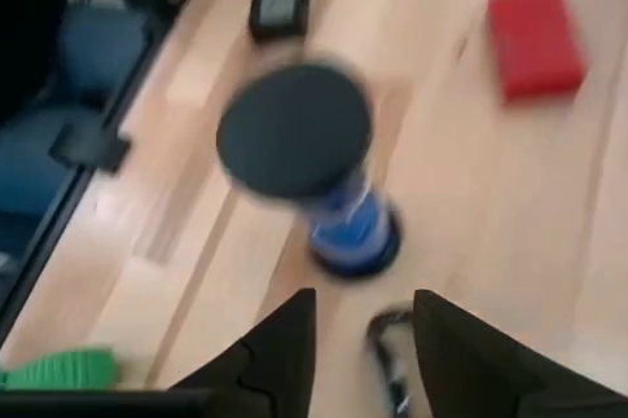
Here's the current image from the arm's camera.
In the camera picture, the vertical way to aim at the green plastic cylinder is down.
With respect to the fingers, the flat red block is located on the right.
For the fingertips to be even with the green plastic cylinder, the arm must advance 2 in.
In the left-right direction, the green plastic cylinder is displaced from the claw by 5 in to the left.
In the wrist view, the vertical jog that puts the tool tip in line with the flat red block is 3 in up.
